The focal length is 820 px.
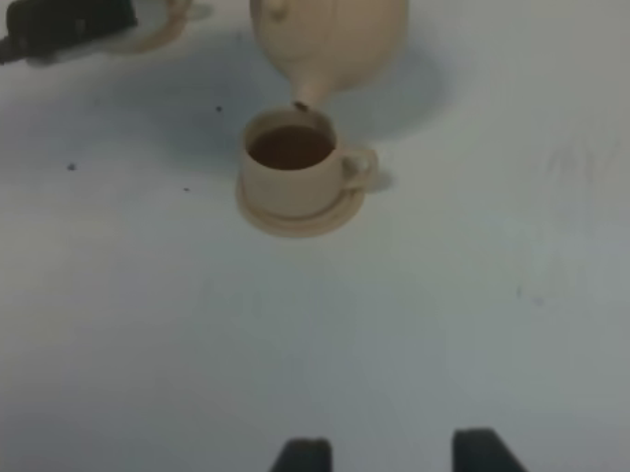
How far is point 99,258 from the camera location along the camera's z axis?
456 millimetres

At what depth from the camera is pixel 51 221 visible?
1.561 feet

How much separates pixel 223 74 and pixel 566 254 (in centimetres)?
25.6

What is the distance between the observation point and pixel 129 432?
0.385 metres

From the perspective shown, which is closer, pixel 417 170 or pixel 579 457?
pixel 579 457

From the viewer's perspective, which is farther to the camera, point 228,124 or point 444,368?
point 228,124

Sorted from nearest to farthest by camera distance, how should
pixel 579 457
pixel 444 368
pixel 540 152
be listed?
pixel 579 457, pixel 444 368, pixel 540 152

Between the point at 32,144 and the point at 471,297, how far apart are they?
0.284 metres

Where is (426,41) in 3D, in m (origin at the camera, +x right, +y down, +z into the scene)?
(0.077, -0.133, 0.572)

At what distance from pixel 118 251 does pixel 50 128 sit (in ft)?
0.384

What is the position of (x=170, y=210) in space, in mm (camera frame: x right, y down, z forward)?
(-82, -14, 477)

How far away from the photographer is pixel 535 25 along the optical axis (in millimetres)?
579

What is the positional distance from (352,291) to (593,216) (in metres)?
0.145

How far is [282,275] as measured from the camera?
443 millimetres

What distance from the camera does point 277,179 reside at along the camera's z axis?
433 millimetres

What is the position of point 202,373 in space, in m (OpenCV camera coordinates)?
(-0.055, 0.067, 0.404)

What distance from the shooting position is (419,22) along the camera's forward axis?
0.587m

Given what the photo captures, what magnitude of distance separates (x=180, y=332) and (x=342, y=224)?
0.109 metres

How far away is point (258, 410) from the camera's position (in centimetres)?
38.9

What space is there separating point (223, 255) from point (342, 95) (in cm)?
14.9

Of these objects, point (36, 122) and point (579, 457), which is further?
point (36, 122)

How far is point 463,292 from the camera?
0.429m

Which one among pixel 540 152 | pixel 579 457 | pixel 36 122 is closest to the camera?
pixel 579 457
